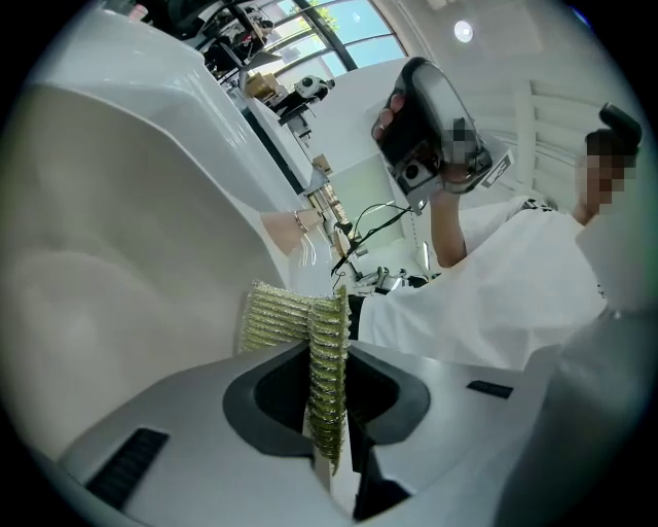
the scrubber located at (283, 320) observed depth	0.104 meters
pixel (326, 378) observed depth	0.083 meters
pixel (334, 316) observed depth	0.093 meters
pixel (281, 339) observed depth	0.102 meters
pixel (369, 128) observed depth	2.962 meters
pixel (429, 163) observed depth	0.140 meters
